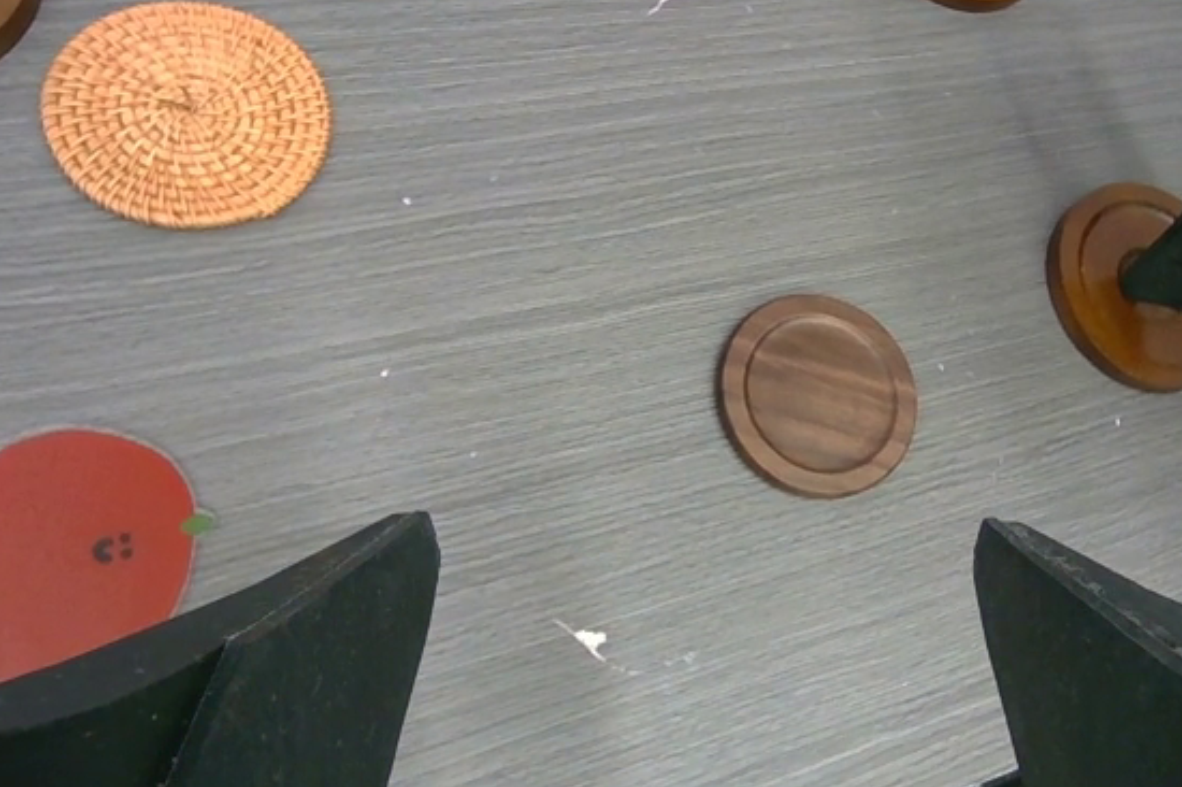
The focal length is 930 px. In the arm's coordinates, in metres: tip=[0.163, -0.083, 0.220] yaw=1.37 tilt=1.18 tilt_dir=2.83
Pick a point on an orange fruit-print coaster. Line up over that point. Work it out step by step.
Orange fruit-print coaster: pixel (65, 523)
Going straight down, the gripper lands at: (553, 628)
Offset right in the image ≈ -0.165 m
Offset up in the image ≈ 0.031 m
Image right, in the arm's axes = (cos(yaw), sin(yaw)) = (cos(1.37), sin(1.37)) = (0.199, 0.980)
Image up, in the arm's axes = (-sin(yaw), cos(yaw)) = (-0.980, 0.199)
Move = offset right × image right + offset up × image up = -0.165 × (0.199, 0.980) + 0.031 × (-0.980, 0.199) = (-0.063, -0.156) m
New position = tip + move = (0.163, -0.083) + (-0.063, -0.156) = (0.100, -0.239) m
Length of the move = √((-0.063)² + (-0.156)²) = 0.168 m
Already lined up (within 0.02 m)? 0.168 ≥ 0.02, so no
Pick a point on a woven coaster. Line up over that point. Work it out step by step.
Woven coaster: pixel (185, 93)
Going straight down, the gripper lands at: (553, 628)
Offset right in the image ≈ -0.152 m
Offset up in the image ≈ 0.196 m
Image right, in the arm's axes = (cos(yaw), sin(yaw)) = (cos(1.37), sin(1.37)) = (0.199, 0.980)
Image up, in the arm's axes = (-sin(yaw), cos(yaw)) = (-0.980, 0.199)
Move = offset right × image right + offset up × image up = -0.152 × (0.199, 0.980) + 0.196 × (-0.980, 0.199) = (-0.222, -0.110) m
New position = tip + move = (0.163, -0.083) + (-0.222, -0.110) = (-0.059, -0.193) m
Length of the move = √((-0.222)² + (-0.110)²) = 0.248 m
Already lined up (within 0.02 m)? 0.248 ≥ 0.02, so no
